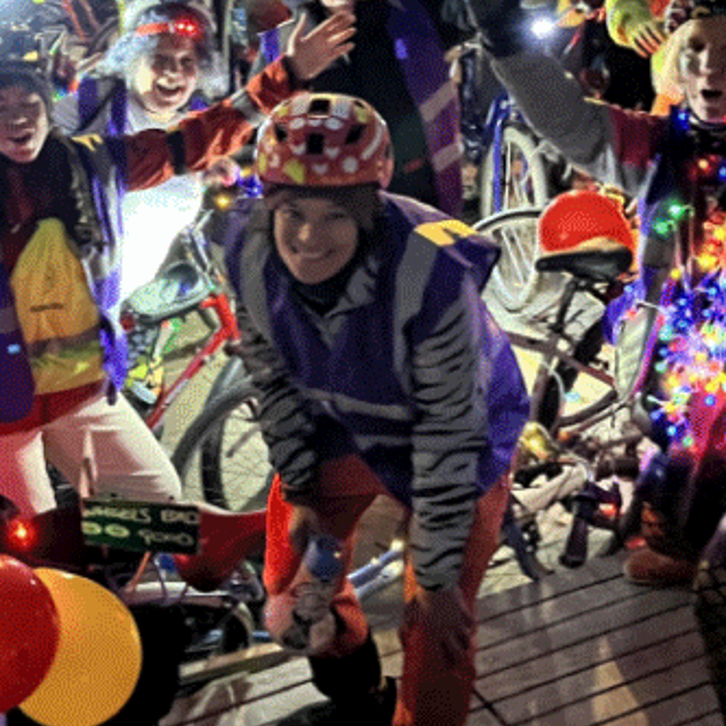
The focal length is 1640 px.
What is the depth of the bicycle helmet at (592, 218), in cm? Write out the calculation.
Edges: (537, 229), (630, 227)
Actual span ≈ 29.6 cm
Span in pixels = sqrt((630 - 537)^2 + (229 - 227)^2) = 93 px
Distance from the camera = focal length * actual span / span in pixels = 1640 * 29.6 / 93 = 522.0 cm
